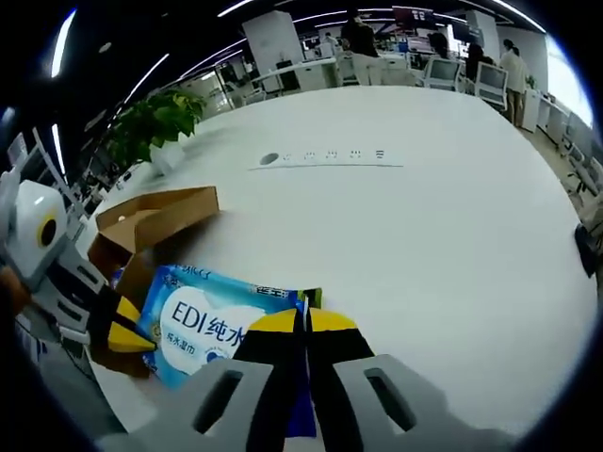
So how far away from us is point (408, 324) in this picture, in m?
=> Approx. 0.138m.
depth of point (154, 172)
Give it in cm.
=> Approx. 66.4cm.
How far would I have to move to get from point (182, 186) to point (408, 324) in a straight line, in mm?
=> Approx. 530mm.
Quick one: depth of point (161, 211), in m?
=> Approx. 0.188m.
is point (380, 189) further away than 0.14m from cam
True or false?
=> True.
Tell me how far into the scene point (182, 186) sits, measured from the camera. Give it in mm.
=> Approx. 436mm.
